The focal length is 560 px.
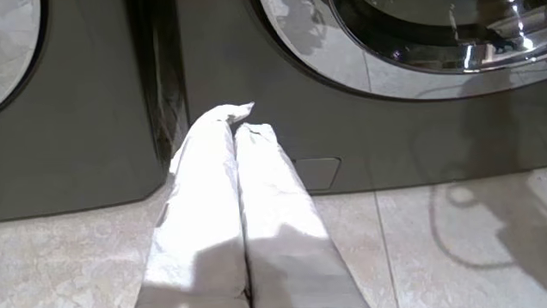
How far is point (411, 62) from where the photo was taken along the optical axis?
27.10 inches

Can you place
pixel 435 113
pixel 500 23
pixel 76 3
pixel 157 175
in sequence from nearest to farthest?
pixel 76 3
pixel 500 23
pixel 435 113
pixel 157 175

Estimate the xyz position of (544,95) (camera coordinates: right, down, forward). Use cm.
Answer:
(36.3, -8.0, 83.4)

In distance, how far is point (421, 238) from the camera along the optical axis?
1.002 meters

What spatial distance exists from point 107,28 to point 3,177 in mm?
364

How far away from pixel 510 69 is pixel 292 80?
0.859 feet

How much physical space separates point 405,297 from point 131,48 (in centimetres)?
59.7

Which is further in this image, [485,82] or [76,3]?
[485,82]

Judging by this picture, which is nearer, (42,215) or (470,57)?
(470,57)

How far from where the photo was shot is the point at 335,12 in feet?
1.952

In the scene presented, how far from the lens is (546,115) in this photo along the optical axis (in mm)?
887

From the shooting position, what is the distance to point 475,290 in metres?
0.962

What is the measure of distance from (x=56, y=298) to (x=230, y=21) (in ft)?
1.944

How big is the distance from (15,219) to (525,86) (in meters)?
0.848

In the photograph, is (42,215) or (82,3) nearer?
(82,3)

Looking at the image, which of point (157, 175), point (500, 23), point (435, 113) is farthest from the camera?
point (157, 175)

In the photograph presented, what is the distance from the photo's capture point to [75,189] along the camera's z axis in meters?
0.903

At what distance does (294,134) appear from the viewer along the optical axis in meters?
0.821

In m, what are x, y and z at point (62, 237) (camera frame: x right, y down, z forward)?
(-0.383, 0.151, 0.964)

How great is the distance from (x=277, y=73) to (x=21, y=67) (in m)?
0.301

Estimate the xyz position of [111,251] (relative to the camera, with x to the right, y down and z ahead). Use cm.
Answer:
(-28.9, 17.2, 95.8)

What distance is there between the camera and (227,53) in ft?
2.136

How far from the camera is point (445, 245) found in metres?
0.998
